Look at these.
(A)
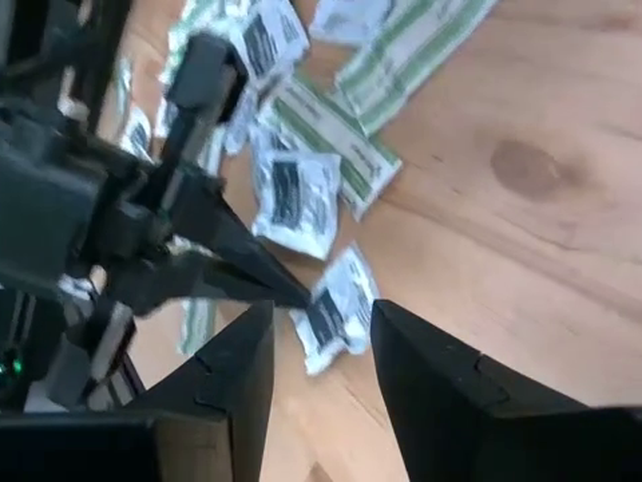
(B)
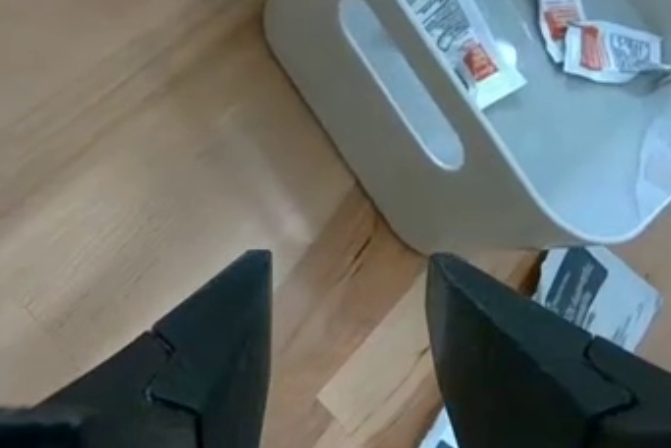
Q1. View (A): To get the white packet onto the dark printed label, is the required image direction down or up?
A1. up

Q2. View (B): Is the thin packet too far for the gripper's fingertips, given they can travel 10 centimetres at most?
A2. yes

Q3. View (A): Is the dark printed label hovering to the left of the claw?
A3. yes

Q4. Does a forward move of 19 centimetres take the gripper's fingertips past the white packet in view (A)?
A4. yes

